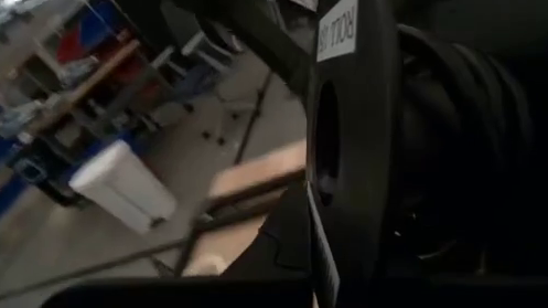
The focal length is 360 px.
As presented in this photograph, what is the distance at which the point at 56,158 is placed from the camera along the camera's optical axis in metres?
3.62

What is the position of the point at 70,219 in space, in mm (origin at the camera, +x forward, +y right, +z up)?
(3987, -2251, -718)

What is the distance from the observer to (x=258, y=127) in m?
2.89

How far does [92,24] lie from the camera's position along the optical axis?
4456 mm

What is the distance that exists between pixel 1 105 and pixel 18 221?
5.072 feet

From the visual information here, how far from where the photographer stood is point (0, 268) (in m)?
4.10

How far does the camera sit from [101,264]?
275.2 centimetres

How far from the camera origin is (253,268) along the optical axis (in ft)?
0.20

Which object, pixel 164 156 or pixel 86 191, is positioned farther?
pixel 164 156

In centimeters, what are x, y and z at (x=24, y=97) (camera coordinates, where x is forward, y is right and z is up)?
(461.7, -321.3, 72.7)

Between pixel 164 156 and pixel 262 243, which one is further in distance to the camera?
pixel 164 156

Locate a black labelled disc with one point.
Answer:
(352, 141)

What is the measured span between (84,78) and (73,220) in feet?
5.02

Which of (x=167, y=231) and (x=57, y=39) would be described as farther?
(x=57, y=39)

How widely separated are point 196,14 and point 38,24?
5505 millimetres

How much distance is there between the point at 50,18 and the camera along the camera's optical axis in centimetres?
477.4

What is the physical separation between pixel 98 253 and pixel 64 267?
45.1 cm

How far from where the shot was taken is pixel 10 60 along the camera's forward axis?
474.8 centimetres
